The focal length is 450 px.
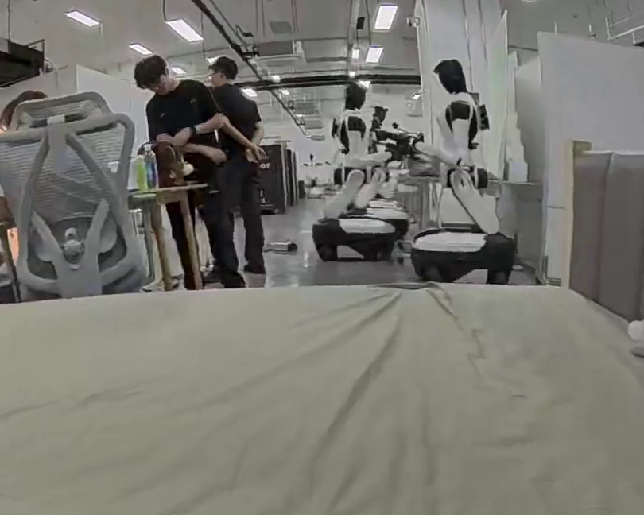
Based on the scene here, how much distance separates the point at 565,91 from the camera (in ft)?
8.94

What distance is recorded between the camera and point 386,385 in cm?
56.6

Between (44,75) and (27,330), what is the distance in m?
6.95

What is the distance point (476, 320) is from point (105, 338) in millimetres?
703

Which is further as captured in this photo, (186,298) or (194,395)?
(186,298)

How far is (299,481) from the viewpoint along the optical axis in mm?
372

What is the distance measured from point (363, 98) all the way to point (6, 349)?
3629 mm

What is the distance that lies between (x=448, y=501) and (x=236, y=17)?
8327 millimetres

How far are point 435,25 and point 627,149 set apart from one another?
3.61 m

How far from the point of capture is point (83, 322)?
900 millimetres

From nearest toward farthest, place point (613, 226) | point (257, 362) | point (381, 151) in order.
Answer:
point (257, 362)
point (613, 226)
point (381, 151)

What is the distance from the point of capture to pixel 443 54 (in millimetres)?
5505

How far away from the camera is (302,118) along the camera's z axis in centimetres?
747.6

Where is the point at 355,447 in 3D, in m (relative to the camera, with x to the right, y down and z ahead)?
(0.037, 0.188, 0.427)

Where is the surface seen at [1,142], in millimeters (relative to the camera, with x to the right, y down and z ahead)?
(-1063, -460, 1281)

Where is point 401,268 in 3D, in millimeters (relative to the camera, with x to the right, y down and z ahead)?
(637, 73, 3610)

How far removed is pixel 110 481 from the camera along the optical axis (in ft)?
1.18

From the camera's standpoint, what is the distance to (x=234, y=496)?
13.74 inches

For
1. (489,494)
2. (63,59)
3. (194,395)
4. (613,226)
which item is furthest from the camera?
(63,59)

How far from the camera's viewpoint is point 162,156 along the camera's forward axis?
7.029ft

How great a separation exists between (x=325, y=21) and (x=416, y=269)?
18.813 feet

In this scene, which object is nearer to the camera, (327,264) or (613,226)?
(613,226)

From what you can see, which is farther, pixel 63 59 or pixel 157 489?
pixel 63 59
